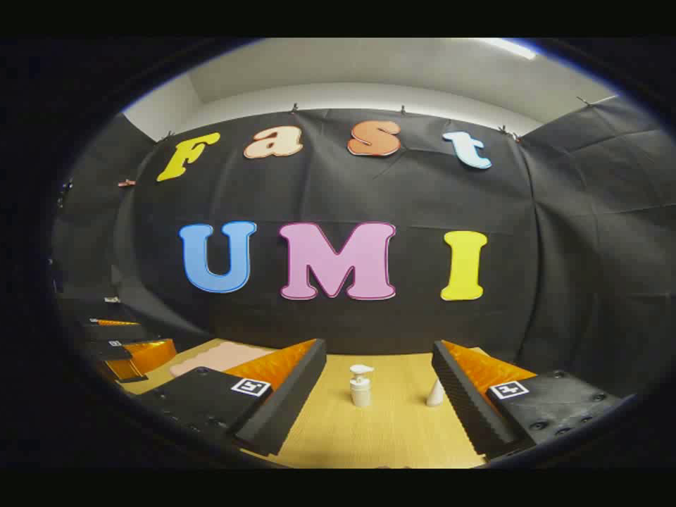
distance camera to the spot at [472, 176] - 70.9 cm
distance from the spot at [286, 208] to the white cone-shaped tube at [435, 393] - 77.0 cm
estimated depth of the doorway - Doorway not found
the spot at [300, 323] depth value - 73.5 cm
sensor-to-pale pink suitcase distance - Not in frame
the white pump bottle observed depth - 43.2 cm
